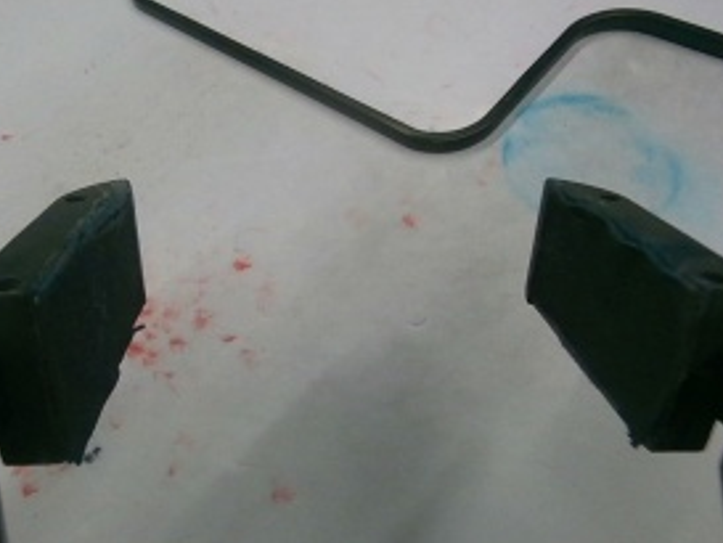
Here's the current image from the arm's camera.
**Question:** Range to pixel (692, 186) (inches)? Round it. Write numbers in words.
**Answer:** six inches

**Question:** the depth at pixel (173, 41) (inches)? Round it. Write numbers in words.
**Answer:** eight inches

**Question:** Of pixel (123, 517) and pixel (464, 96), which has the smaller depth?
**Answer:** pixel (123, 517)

